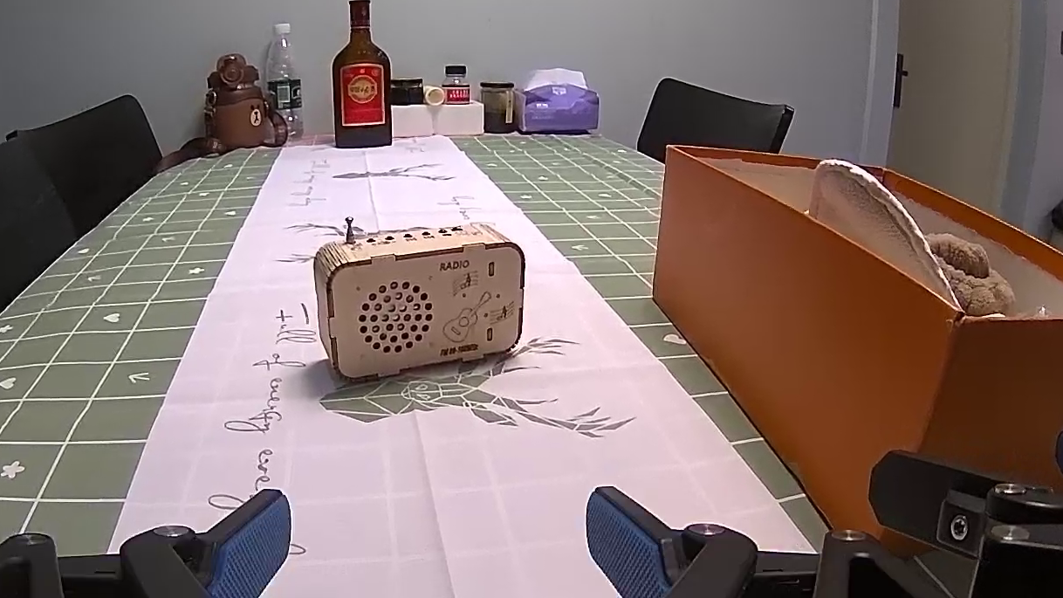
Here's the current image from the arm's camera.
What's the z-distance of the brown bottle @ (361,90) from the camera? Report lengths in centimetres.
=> 101.7 centimetres from the camera.
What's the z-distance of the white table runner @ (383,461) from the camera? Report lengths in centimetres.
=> 30.4 centimetres from the camera.
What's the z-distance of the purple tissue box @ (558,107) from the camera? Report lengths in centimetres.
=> 115.2 centimetres from the camera.
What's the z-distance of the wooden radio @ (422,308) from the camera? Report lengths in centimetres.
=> 36.2 centimetres from the camera.
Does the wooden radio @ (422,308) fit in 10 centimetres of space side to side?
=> Yes
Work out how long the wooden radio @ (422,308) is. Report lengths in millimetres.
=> Estimated 120 millimetres.
